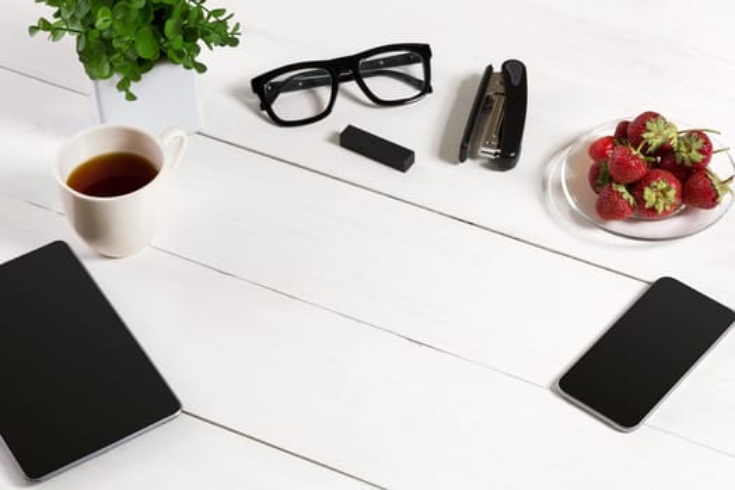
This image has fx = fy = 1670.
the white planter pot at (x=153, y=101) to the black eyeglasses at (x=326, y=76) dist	0.5 ft
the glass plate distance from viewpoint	4.2 ft
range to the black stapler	4.3 ft
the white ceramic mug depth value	3.9 ft
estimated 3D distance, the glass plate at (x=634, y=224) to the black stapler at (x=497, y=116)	0.5 ft
